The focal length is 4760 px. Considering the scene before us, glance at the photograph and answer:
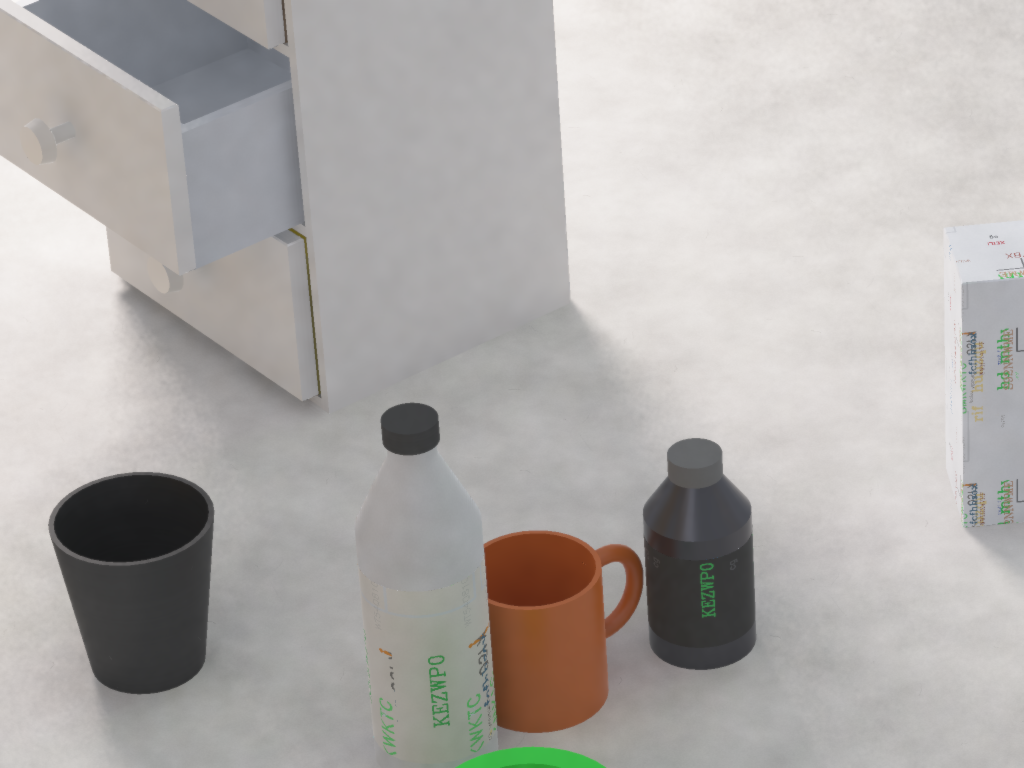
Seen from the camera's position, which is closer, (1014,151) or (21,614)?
(21,614)

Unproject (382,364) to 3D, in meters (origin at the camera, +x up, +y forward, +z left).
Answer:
(0.012, 2.867, 0.078)

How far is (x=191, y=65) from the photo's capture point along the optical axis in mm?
2954

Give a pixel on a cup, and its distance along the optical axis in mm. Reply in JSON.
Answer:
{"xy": [138, 576], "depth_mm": 2569}

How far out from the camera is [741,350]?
288.9 centimetres

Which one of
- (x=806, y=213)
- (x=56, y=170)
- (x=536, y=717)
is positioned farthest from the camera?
(x=806, y=213)

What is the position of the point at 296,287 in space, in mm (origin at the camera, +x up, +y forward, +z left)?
(57, 2812, 127)

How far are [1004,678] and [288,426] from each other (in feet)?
1.622

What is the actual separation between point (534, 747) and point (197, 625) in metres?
0.234

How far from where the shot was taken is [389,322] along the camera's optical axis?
285.6 cm

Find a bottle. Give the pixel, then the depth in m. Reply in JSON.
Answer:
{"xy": [424, 603], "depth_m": 2.476}

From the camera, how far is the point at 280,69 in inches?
116.18

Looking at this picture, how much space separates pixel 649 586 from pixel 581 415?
0.250 meters

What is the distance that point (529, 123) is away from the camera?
9.392 feet

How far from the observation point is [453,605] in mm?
2482

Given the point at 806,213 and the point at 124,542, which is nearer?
the point at 124,542

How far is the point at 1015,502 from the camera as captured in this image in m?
2.709

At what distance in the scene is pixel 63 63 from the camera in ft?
9.081

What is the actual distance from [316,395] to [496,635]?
1.168 feet
